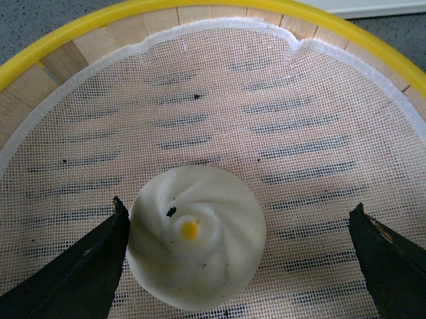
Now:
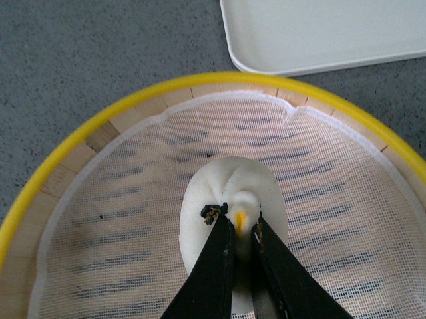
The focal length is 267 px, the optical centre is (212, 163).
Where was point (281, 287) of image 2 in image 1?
on the gripper
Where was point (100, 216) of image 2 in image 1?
[64, 161]
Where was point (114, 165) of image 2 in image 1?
[83, 102]
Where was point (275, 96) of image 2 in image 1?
[279, 25]
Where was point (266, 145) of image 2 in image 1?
[264, 87]
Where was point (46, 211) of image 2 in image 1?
out of view
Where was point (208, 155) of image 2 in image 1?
[196, 96]
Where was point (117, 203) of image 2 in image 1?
[85, 146]
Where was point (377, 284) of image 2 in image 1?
hidden
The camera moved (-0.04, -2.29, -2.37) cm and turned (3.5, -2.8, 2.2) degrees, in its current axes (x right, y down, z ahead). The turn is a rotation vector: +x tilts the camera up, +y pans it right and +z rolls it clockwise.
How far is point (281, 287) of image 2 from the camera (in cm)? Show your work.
In image 1: it moves with the camera, so can't triangulate
Estimated depth ≈ 6.3 cm
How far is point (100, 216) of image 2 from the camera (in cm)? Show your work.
In image 1: (64, 161)
Lens distortion: small
Without the rotation = (64, 161) rotated by (-3.5, 2.8, -2.2) degrees = (81, 182)
Shift in y = 182 - 216 = -34 px
Pixels from centre = 182 - 163 = 19 px
Depth = (focal length · move down - pixels from centre · move ahead) / shift = (267 · (-2.29) - 19 · (-2.37)) / (-34) = (-611.43 - (-45.03)) / (-34) = -566.4 / (-34) = 16.7 cm
